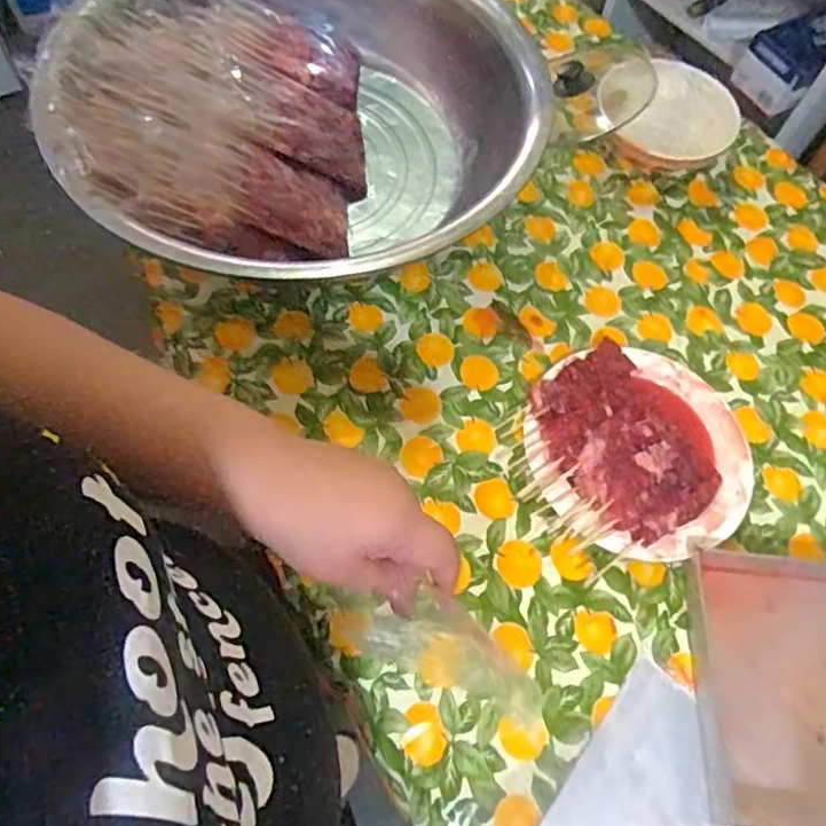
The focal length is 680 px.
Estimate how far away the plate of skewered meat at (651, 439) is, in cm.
75.9
